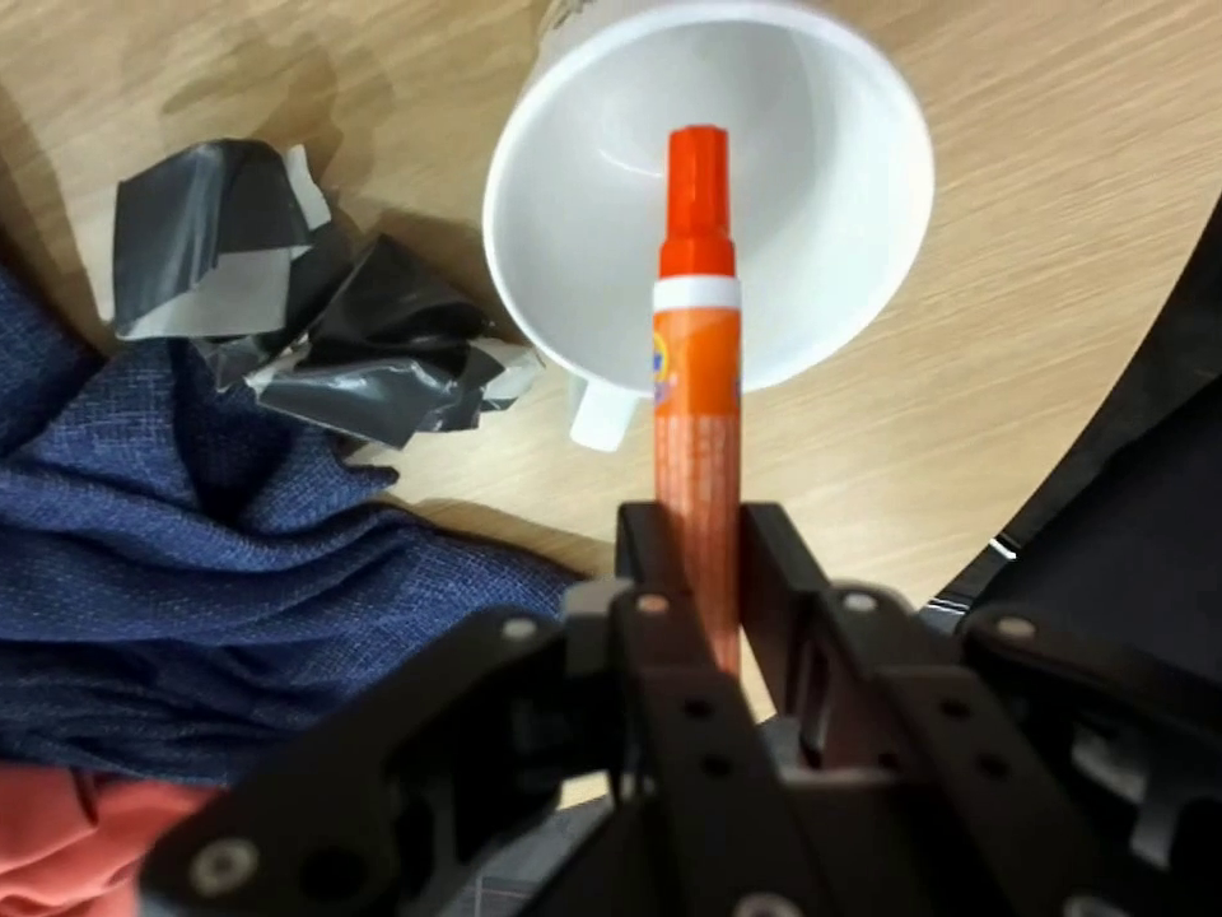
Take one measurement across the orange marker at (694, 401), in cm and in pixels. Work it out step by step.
Real span ~ 1.5 cm
Edge pixels: (654, 401), (740, 401)
Span in the image = 740 - 654 = 86 px
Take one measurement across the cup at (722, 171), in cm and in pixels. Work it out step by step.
Real span ~ 9.0 cm
Edge pixels: (487, 266), (914, 95)
Span in the image = sqrt((914 - 487)**2 + (266 - 95)**2) = 460 px
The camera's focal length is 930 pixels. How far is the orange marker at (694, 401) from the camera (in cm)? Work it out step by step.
Depth = focal length * real span / span in the image = 930 * 1.5 / 86 = 16.2 cm
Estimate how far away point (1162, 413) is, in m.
1.29
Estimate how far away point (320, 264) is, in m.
0.28
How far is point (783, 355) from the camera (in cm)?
22.7
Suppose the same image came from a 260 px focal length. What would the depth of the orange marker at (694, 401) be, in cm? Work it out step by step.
Depth = focal length * real span / span in the image = 260 * 1.5 / 86 = 4.5 cm
